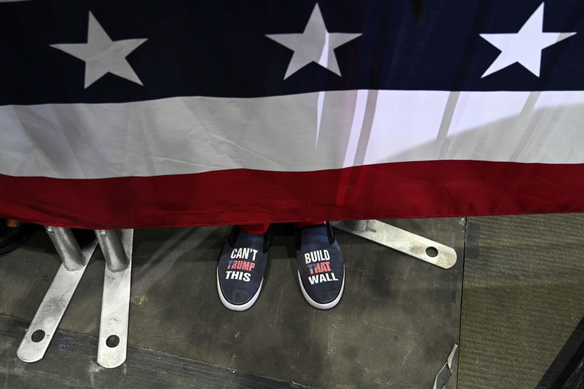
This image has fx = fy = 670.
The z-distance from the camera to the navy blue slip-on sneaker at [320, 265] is 149.3 cm.
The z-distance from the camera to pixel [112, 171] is 112.3 cm.
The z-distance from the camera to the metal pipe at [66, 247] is 145.0 cm.
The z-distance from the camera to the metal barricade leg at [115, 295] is 147.0 cm.
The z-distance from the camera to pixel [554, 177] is 117.8 cm.
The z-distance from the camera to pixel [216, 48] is 100.9 cm.
